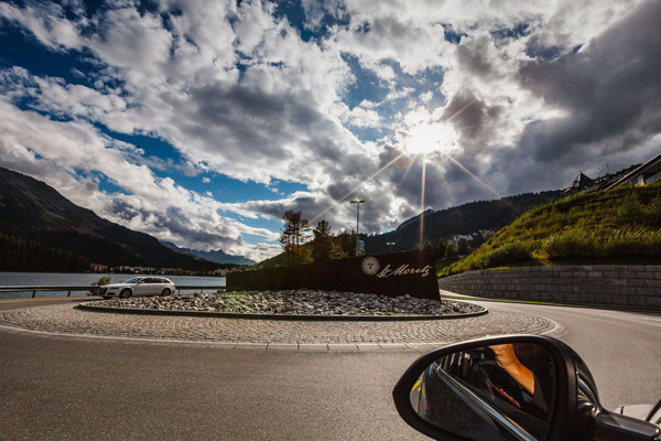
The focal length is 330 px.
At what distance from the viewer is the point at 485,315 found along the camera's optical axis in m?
12.9

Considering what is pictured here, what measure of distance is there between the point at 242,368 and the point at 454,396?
4.52 m

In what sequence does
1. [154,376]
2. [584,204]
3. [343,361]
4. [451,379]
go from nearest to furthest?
[451,379], [154,376], [343,361], [584,204]

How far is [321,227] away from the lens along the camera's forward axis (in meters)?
68.6

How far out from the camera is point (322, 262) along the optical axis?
1869cm

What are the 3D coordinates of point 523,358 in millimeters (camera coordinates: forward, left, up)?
(1325, -784, -561)

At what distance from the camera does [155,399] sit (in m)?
4.02

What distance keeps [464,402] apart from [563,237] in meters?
27.3

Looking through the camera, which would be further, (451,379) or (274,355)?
(274,355)

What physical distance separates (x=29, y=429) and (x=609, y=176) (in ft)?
323

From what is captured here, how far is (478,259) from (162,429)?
113 feet

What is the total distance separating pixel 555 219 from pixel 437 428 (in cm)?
3604

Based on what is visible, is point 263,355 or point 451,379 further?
point 263,355

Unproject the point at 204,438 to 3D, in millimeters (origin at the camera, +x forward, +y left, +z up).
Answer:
(3146, 1215, -2095)

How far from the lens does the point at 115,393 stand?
421cm

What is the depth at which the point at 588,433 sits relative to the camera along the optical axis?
102 centimetres

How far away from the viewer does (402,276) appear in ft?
54.7

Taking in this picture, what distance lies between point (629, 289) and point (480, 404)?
23.5 m

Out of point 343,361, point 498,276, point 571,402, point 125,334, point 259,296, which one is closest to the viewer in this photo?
point 571,402

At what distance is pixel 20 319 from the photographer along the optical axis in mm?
10297

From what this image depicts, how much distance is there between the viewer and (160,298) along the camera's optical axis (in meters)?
16.9

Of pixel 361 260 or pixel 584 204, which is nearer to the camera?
pixel 361 260

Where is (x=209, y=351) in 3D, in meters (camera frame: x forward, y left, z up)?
(6.55, 2.42, -2.62)
